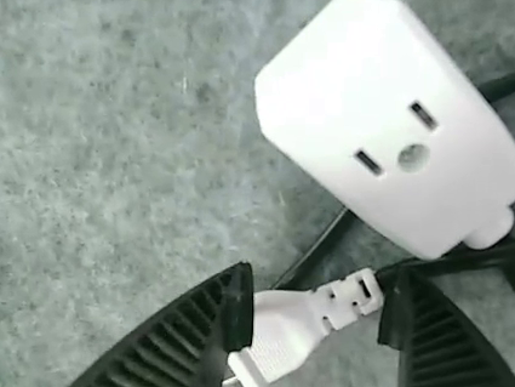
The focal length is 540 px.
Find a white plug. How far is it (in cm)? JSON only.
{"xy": [365, 101], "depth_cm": 8.9}
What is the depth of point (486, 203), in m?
0.098
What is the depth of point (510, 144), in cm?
9.3
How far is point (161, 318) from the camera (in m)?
0.106
